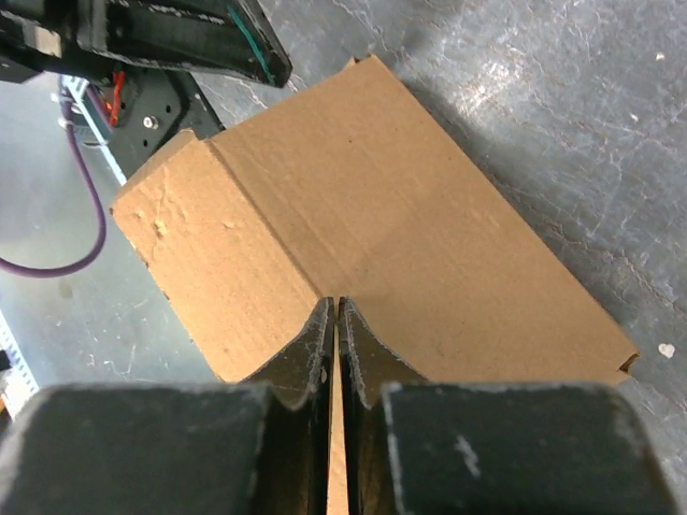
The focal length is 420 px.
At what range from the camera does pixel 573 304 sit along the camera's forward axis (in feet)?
0.550

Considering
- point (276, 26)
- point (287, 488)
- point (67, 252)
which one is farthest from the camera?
point (67, 252)

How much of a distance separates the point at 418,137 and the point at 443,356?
3.98 inches

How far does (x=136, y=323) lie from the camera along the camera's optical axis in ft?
1.346

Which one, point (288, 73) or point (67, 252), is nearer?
point (288, 73)

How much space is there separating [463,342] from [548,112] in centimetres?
13.1

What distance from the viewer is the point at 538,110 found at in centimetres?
21.2

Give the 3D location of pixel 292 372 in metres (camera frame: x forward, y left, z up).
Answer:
(0.084, 0.010, -0.023)

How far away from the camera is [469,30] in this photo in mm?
221

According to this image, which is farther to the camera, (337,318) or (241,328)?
(241,328)

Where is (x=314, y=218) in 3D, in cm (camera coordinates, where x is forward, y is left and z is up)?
(16.1, 1.1, 1.5)

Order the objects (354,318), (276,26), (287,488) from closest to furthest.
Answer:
(287,488), (354,318), (276,26)

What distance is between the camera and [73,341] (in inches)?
18.73

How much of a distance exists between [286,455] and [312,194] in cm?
13.1

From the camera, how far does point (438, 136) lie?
198 mm

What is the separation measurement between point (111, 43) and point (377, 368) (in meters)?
0.169

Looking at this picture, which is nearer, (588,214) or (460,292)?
(460,292)

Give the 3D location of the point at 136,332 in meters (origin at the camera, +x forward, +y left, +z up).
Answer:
(0.413, 0.206, -0.075)

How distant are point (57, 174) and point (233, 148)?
1.247 ft

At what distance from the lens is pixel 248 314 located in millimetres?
160

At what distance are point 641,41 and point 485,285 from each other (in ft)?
0.446

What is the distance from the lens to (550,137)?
0.211 m

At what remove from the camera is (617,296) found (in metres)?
0.209
